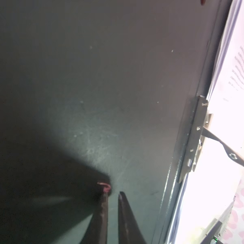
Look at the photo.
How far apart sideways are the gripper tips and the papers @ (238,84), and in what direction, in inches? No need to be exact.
7 to the right
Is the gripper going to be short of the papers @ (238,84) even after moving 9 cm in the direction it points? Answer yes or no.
yes
